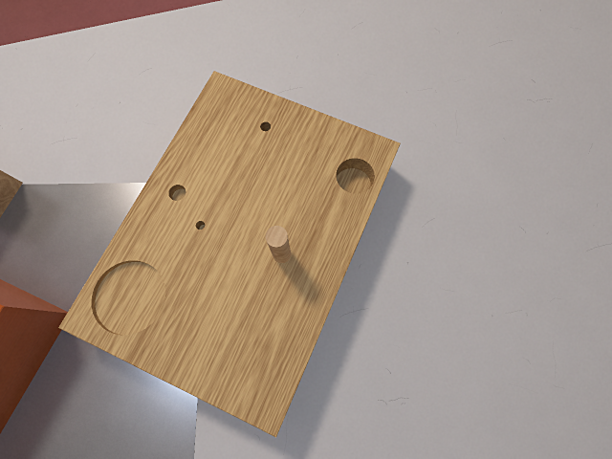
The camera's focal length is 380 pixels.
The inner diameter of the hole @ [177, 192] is 12 millimeters.
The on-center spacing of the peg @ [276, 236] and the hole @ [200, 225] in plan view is 59 millimeters.
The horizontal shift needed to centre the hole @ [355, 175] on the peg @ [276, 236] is 75 millimeters.
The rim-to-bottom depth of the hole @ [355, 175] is 17 millimeters.
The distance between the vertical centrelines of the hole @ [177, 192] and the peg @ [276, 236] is 85 millimeters.
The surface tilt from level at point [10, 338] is 90 deg.
